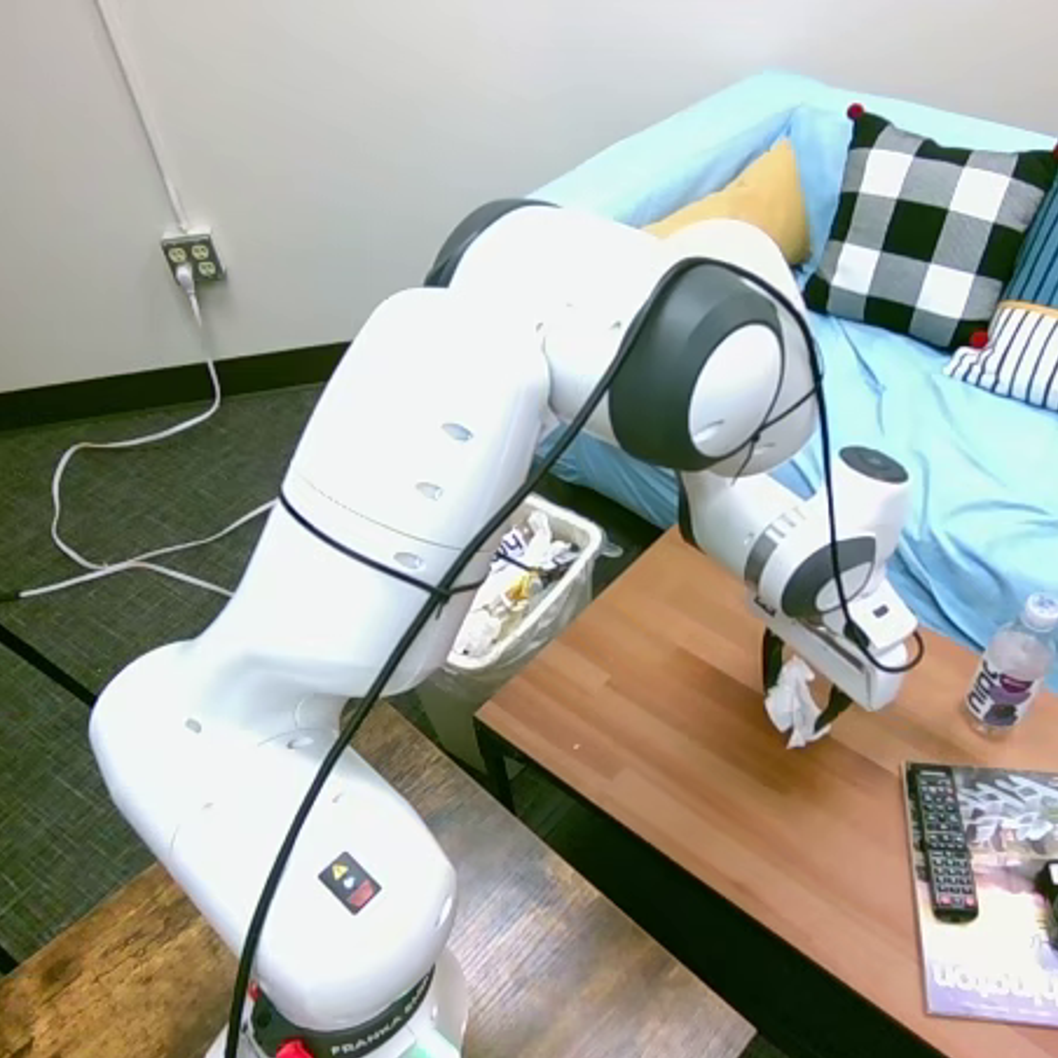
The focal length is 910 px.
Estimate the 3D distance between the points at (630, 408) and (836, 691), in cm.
61.9
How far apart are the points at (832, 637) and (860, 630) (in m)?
0.064
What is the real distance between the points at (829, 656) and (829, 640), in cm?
1.8
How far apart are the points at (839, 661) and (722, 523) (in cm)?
22.0
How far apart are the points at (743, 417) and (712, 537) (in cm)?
40.6
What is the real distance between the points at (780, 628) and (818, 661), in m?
0.058
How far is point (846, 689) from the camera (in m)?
0.946
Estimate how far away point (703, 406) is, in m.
0.428
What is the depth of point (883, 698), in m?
0.914
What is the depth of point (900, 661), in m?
0.902
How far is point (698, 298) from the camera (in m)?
0.426
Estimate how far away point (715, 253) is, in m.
0.528
